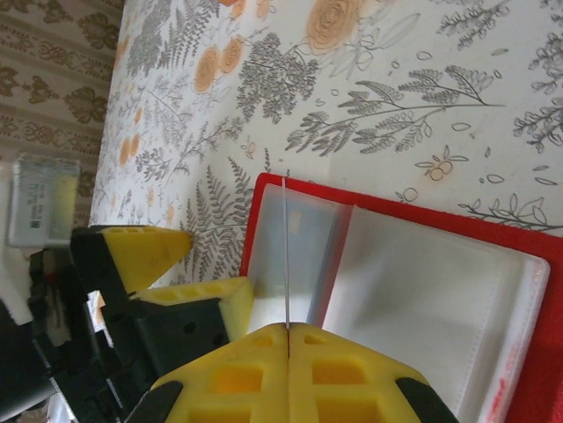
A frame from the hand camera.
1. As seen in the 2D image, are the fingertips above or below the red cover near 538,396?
Above.
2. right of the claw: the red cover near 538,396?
Yes.
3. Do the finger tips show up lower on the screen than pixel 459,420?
No.
